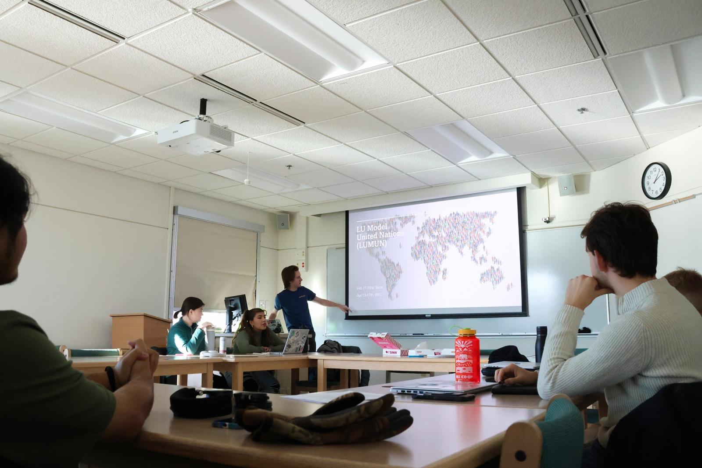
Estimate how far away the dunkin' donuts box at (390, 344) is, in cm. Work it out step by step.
Endpoints: (368, 334), (407, 355)
Real size ≈ 39.5 cm
Size in pixels = sqrt((407 - 368)^2 + (355 - 334)^2) = 44 px
Focal length ≈ 560 px
Depth = focal length * real size / size in pixels = 560 * 39.5 / 44 = 502.7 cm
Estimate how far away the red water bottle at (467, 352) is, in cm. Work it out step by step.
Endpoints: (467, 328), (467, 382)
Real size ≈ 18.8 cm
Size in pixels = 382 - 328 = 54 px
Depth = focal length * real size / size in pixels = 560 * 18.8 / 54 = 195.0 cm
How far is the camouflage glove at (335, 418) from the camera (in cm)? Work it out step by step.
Endpoints: (237, 423), (411, 415)
Real size ≈ 26.2 cm
Size in pixels = sqrt((411 - 237)^2 + (423 - 415)^2) = 174 px
Depth = focal length * real size / size in pixels = 560 * 26.2 / 174 = 84.3 cm
